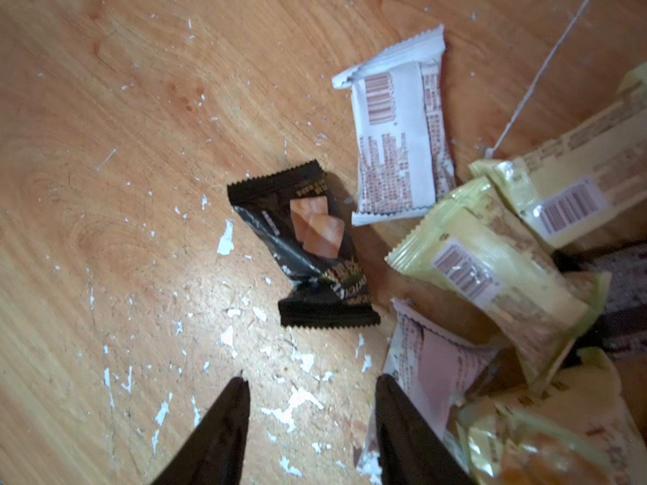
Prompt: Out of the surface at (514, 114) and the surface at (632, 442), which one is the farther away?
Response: the surface at (514, 114)

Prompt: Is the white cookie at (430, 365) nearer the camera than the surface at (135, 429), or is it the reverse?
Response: the white cookie at (430, 365)

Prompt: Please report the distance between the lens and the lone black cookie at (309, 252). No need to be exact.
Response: 0.12 meters

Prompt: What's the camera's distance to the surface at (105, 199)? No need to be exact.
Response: 0.16 meters

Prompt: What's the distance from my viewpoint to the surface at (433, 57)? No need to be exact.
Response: 0.12 meters

